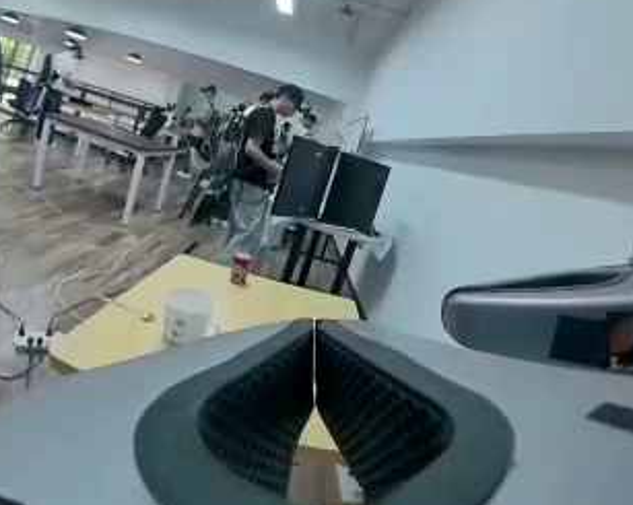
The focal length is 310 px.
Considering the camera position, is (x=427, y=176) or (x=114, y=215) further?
(x=114, y=215)

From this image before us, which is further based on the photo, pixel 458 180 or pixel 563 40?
pixel 458 180

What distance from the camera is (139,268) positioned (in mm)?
2106

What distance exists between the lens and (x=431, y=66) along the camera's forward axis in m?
1.964

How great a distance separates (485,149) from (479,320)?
161.3 centimetres

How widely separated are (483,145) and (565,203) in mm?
615

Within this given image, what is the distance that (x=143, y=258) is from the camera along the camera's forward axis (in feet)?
7.371

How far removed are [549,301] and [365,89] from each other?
4.734m

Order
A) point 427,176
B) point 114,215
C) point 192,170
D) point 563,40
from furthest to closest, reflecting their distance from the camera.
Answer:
point 192,170 → point 114,215 → point 427,176 → point 563,40

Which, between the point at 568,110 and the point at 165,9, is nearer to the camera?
the point at 568,110

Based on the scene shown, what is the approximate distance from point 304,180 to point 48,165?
11.509 feet

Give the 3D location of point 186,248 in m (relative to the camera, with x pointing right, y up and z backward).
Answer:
(-1.146, 0.004, -2.689)

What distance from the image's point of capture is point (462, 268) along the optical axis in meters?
1.476

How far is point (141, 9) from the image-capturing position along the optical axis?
3.837 meters

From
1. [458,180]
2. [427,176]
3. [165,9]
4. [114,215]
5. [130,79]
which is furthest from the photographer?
[130,79]

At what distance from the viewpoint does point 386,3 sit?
274.6 centimetres

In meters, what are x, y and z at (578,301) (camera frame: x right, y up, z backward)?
(0.107, -0.026, -0.111)

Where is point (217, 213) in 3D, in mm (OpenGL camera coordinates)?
(-1171, 434, -3594)

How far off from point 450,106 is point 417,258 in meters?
0.964

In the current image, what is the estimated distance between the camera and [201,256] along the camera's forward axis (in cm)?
266.1

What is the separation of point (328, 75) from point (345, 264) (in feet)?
11.514

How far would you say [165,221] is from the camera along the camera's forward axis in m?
3.036

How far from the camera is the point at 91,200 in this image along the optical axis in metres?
2.753
